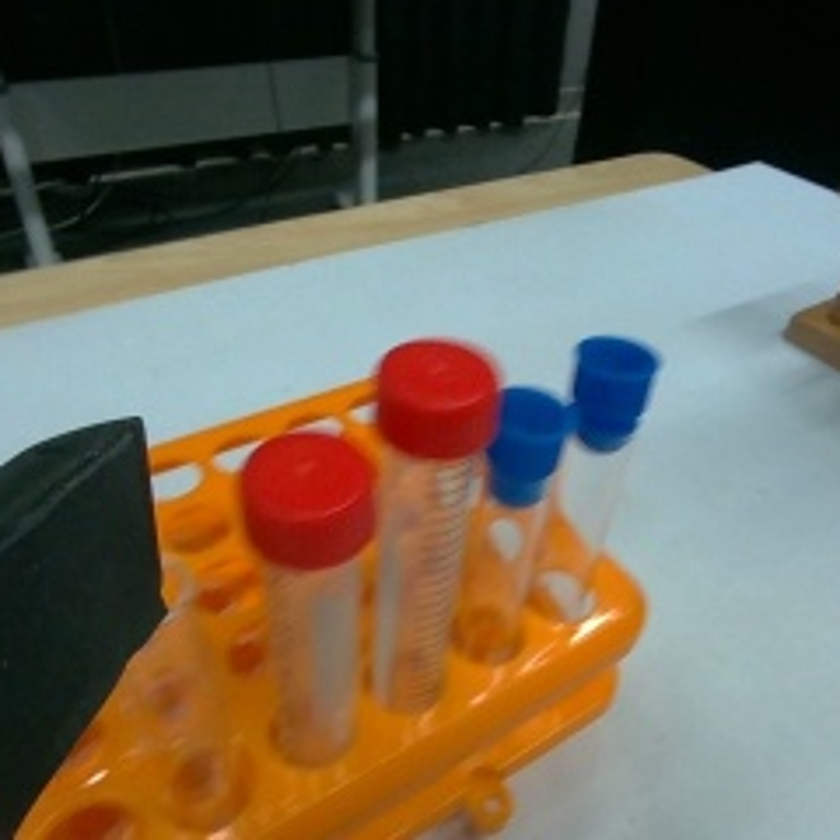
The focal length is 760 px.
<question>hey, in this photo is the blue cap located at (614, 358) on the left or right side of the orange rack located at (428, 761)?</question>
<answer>right</answer>
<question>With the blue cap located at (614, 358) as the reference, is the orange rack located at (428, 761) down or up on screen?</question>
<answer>down</answer>
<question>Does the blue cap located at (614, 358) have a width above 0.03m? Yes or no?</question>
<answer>No</answer>
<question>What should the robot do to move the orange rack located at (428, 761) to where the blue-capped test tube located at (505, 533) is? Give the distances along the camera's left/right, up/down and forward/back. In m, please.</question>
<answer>0.016 right / 0.050 up / 0.009 back</answer>
